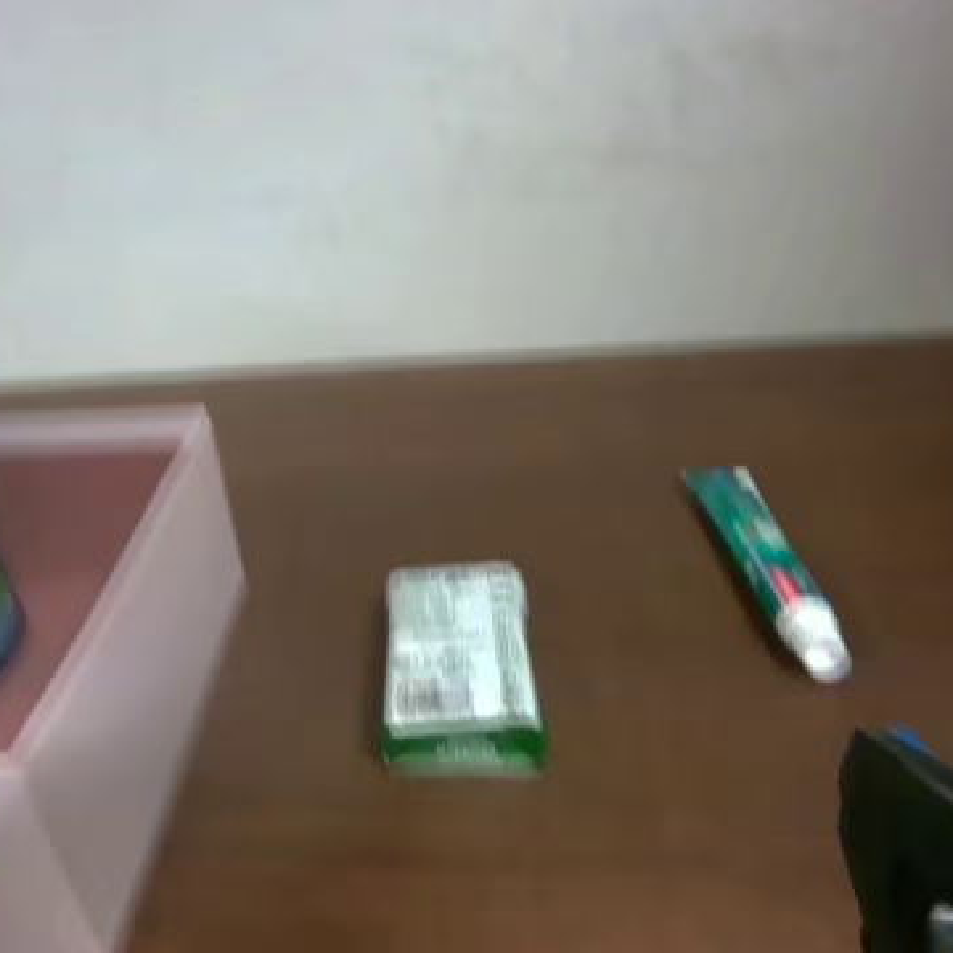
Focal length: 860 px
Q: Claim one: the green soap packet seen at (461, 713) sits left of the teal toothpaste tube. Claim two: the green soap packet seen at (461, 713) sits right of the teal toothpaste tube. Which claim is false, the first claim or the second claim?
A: the second claim
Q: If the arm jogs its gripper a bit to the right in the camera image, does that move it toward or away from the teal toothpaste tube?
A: toward
